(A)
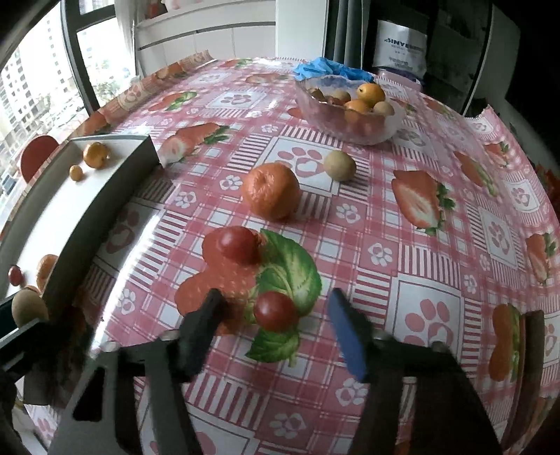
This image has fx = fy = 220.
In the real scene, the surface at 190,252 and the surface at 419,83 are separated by 135.7 centimetres, point to point.
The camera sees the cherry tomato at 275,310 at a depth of 10.5 centimetres.
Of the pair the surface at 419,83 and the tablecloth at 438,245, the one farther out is the surface at 419,83.
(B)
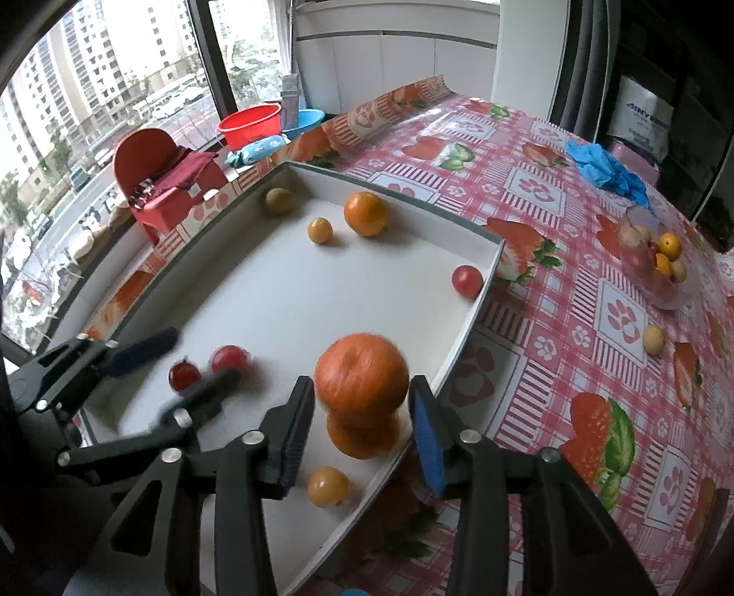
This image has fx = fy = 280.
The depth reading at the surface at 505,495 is 5.0 centimetres.
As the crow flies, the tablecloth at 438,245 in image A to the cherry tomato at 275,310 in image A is 14.3 centimetres.
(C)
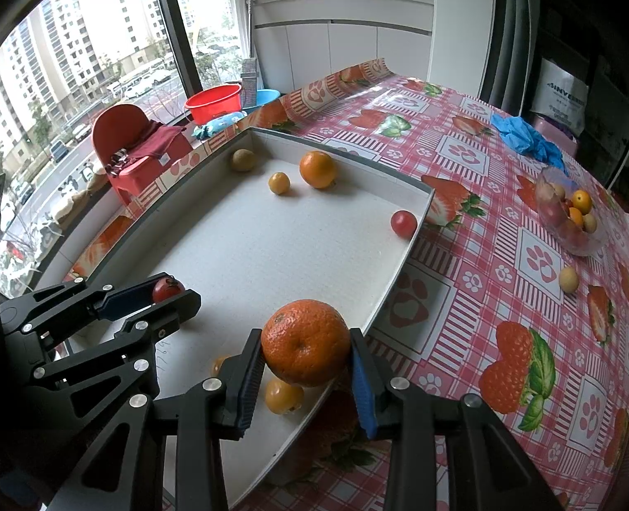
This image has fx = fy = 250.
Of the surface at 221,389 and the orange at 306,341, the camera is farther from the orange at 306,341.
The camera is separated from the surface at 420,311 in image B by 18.8 centimetres.
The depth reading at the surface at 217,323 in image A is 9.8 centimetres.
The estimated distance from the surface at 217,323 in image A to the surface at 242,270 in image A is 4.3 centimetres.
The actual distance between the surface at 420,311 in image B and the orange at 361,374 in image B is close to 10.3 centimetres.
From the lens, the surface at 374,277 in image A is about 13.0 centimetres away.
